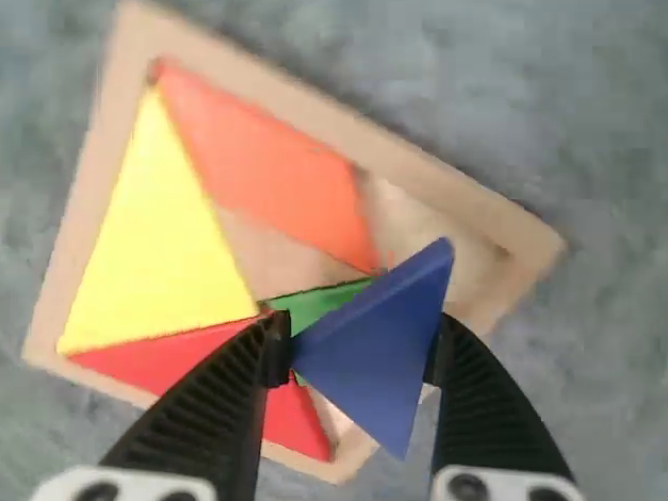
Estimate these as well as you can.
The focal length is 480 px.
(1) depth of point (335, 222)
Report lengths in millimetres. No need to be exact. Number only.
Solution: 137
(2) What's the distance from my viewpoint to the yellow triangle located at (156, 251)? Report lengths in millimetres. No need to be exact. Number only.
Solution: 145
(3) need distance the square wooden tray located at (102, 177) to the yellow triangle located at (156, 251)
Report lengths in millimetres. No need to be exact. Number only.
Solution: 25
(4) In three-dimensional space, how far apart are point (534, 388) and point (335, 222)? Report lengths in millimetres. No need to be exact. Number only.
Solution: 107
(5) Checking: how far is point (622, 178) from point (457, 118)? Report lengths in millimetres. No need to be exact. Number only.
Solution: 53
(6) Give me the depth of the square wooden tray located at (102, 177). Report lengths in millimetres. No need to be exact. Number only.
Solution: 134
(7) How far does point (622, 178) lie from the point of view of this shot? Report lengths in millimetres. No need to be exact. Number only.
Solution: 143
